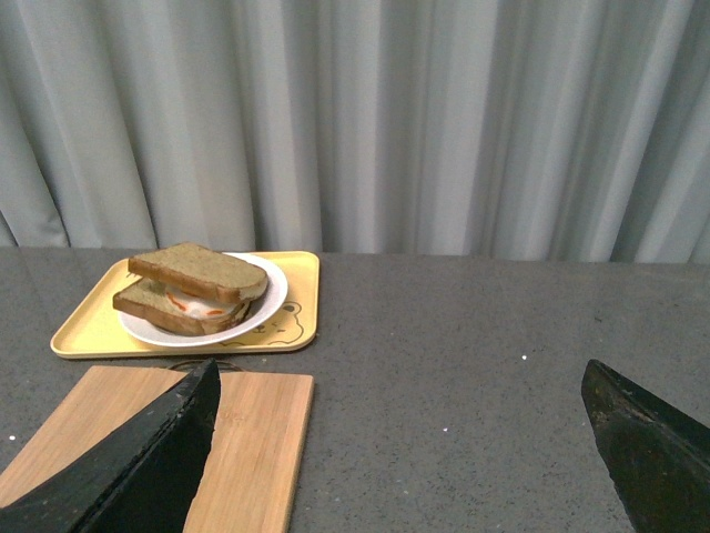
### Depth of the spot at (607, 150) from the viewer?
Around 25.0 inches

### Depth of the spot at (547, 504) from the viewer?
Around 13.9 inches

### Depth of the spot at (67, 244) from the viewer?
Around 29.5 inches

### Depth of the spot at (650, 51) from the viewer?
Around 21.8 inches

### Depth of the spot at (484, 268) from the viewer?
Around 26.9 inches

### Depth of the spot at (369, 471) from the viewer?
Around 15.0 inches

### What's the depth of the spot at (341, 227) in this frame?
Around 28.8 inches

